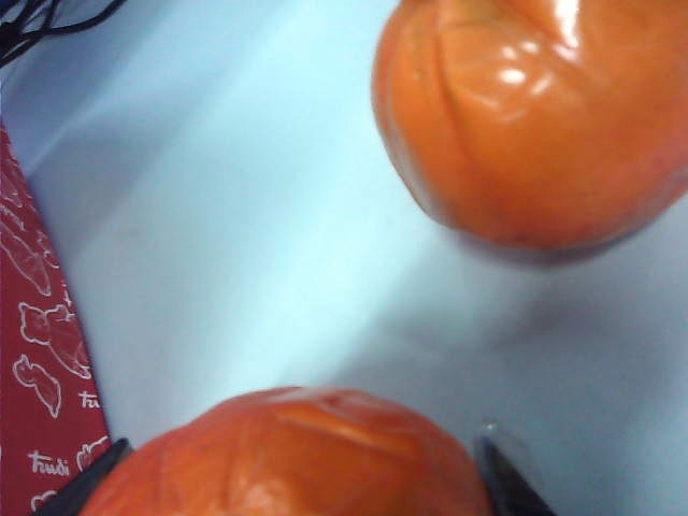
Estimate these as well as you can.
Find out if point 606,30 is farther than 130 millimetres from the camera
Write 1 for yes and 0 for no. 0
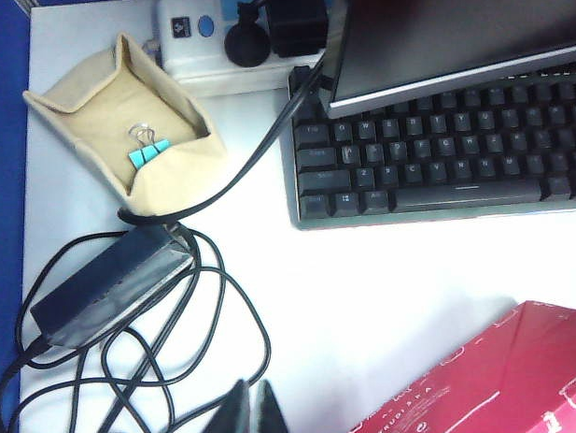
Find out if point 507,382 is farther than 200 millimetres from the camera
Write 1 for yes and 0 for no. 1
